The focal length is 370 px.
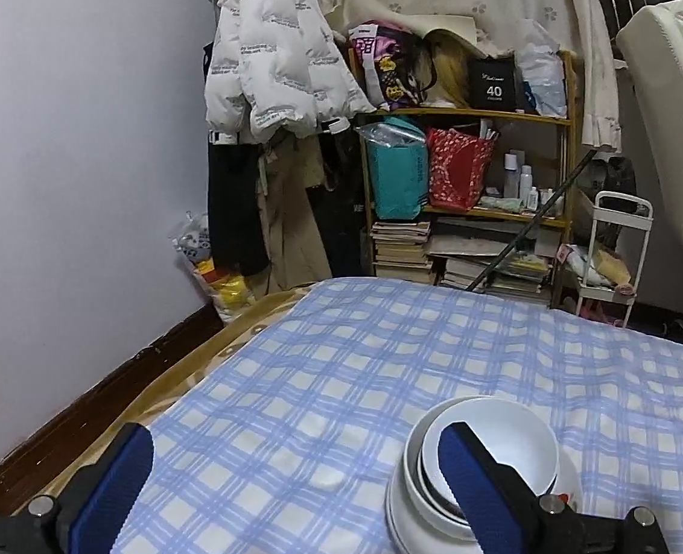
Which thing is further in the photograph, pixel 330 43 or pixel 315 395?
pixel 330 43

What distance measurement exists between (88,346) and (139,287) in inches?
10.65

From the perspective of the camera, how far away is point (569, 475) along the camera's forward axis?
27.6 cm

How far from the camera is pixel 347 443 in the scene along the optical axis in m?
0.368

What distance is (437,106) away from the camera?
107.4 cm

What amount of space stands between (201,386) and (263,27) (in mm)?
885

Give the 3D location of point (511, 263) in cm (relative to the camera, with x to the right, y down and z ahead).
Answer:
(57.6, -6.0, 116.8)

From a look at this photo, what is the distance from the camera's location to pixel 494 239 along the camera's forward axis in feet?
3.947

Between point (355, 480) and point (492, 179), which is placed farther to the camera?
point (492, 179)

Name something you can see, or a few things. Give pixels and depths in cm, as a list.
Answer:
- blue-and-white checked cloth (302, 365): 49.4 cm
- wooden shelf (499, 215): 110.6 cm

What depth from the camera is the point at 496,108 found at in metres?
0.993

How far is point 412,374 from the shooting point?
18.04 inches

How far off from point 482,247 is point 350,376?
0.908m

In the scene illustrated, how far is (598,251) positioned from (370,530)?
102.6 cm

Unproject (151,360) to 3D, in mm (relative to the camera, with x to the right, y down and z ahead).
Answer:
(-673, 285, 1177)

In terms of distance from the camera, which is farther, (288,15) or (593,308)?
(593,308)

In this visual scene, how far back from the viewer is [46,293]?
0.830 meters

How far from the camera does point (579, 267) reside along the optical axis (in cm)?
93.6
